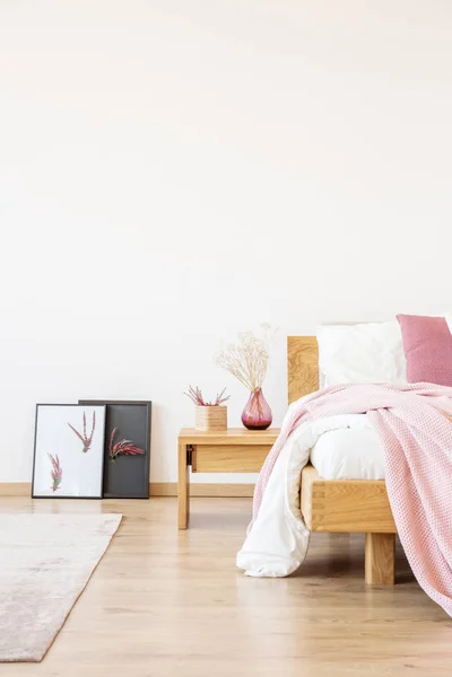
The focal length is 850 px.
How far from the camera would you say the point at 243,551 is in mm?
2982

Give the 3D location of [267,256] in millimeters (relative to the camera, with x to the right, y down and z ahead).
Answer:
(235, -467, 4836)

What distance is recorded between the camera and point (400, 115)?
4883 mm

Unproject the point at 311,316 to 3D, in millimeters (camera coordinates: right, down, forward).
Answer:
(485, -125, 4816)

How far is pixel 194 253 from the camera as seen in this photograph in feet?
15.9

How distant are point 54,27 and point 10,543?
301 cm

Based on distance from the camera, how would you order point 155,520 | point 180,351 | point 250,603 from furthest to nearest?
1. point 180,351
2. point 155,520
3. point 250,603

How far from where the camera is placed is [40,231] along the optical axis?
4.84 m

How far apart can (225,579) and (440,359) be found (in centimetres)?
167

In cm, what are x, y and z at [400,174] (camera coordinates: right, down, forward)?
(100, -94, 487)

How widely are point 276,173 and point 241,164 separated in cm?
21

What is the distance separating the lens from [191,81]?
4871mm

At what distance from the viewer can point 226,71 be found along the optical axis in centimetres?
488

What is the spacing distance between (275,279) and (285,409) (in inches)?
29.1

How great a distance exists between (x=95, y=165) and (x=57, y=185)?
0.82 feet

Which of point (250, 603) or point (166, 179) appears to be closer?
point (250, 603)

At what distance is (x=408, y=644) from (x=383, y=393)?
1.09 m

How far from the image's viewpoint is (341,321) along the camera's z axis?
4.82m

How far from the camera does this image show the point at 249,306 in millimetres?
4824

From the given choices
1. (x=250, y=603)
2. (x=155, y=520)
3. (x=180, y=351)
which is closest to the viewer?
(x=250, y=603)

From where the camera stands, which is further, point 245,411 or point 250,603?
point 245,411

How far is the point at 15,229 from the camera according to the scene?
191 inches

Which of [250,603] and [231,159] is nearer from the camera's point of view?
[250,603]
